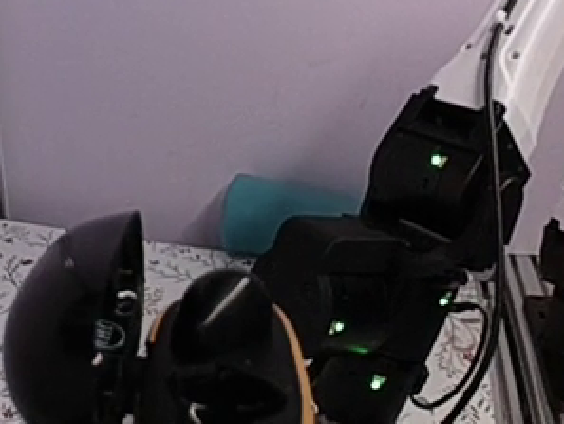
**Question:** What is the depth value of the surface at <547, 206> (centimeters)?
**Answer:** Maybe 80 cm.

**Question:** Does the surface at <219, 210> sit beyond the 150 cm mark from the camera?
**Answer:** No.

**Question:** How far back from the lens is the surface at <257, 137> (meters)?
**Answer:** Maybe 0.82 m.

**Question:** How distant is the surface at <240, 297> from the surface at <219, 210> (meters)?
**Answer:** approx 0.78 m

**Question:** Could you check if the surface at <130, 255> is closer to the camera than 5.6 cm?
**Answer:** No.

